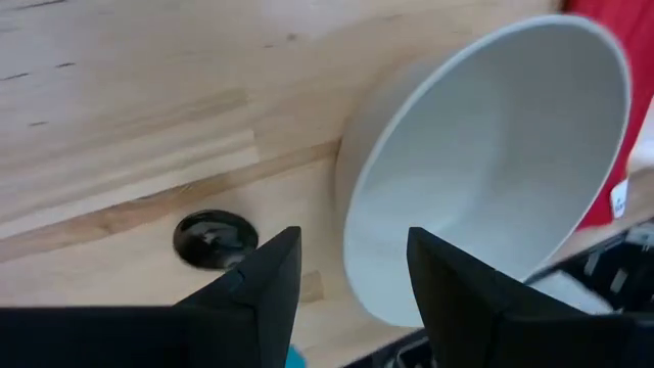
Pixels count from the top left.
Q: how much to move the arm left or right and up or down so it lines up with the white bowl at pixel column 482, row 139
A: 95 millimeters to the right, 9 millimeters up
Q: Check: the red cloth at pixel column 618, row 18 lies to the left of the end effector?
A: no
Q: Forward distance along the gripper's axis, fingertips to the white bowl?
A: 128 millimeters
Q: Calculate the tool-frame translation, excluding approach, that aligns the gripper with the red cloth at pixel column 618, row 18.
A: 179 millimeters to the right, 85 millimeters up
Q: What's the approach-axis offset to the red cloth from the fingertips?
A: 144 millimeters
